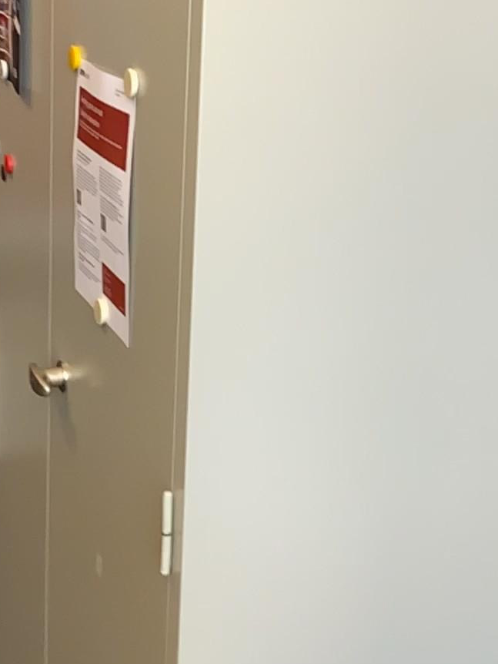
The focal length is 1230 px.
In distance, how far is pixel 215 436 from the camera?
124 cm

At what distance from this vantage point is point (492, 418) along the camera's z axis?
138 cm

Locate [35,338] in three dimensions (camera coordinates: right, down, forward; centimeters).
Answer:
(-30, 1, 174)

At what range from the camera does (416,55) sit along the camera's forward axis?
119 cm

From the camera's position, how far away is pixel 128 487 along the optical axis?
55.3 inches

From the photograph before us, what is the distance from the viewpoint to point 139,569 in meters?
1.42

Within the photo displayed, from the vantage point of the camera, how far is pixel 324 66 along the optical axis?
115cm

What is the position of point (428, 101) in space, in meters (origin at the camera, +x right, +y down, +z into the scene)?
(0.18, -0.23, 1.21)

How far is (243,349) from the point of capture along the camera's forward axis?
1.22 meters

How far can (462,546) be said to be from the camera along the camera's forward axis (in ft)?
4.68

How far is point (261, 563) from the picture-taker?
1.32m

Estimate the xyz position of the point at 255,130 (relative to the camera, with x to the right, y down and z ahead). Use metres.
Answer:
(0.01, -0.19, 1.14)
